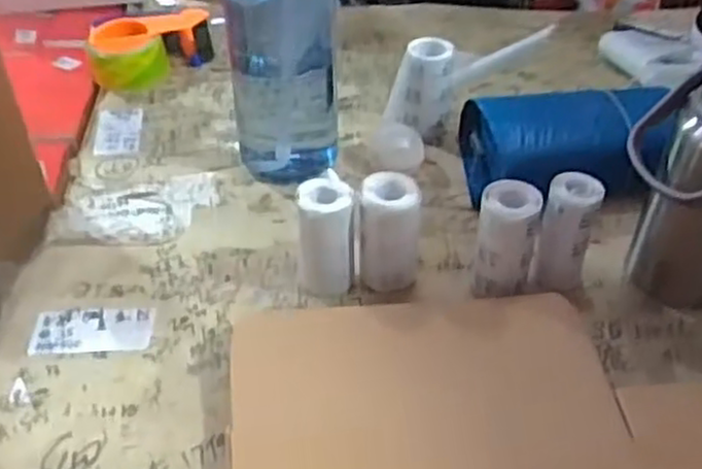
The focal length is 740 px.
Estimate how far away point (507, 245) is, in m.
0.641
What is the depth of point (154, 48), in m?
0.922
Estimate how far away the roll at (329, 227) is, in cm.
66.5
